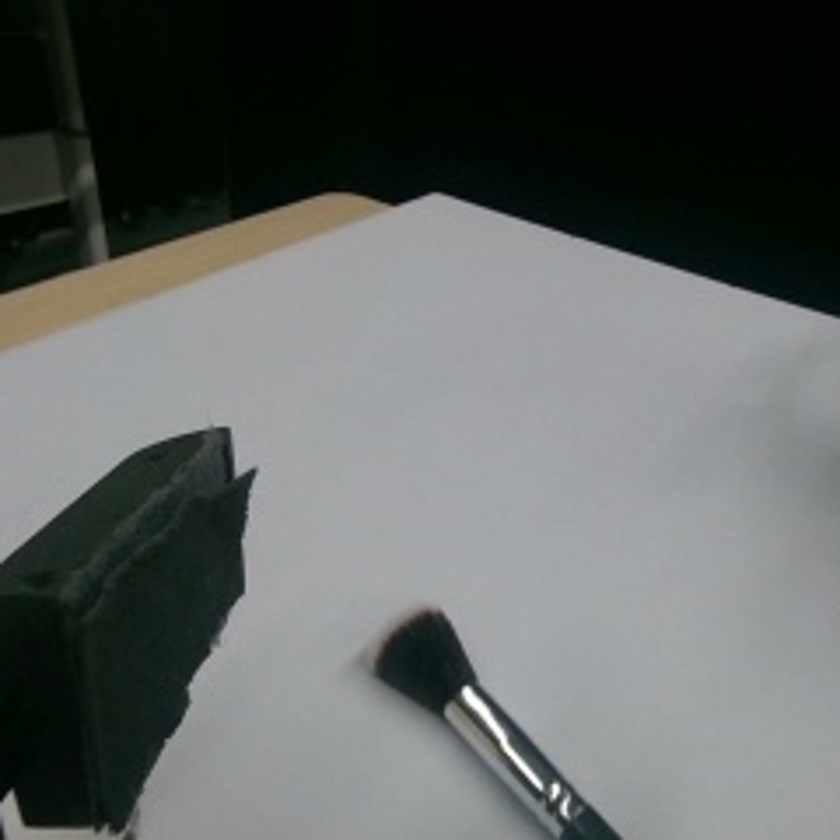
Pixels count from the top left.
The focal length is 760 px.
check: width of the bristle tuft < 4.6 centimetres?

Yes.

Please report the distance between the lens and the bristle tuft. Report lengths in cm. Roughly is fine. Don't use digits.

Twenty-three centimetres.

